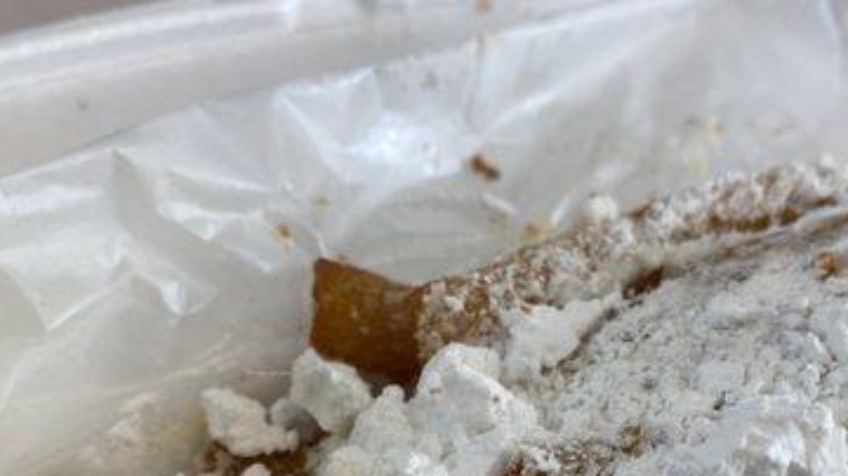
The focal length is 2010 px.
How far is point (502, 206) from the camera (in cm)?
30.3
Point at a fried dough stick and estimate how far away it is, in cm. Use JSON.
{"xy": [467, 300], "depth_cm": 26.3}
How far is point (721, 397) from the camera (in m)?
0.241
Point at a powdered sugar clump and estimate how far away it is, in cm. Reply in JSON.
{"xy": [243, 425], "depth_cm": 26.3}
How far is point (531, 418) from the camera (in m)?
0.246
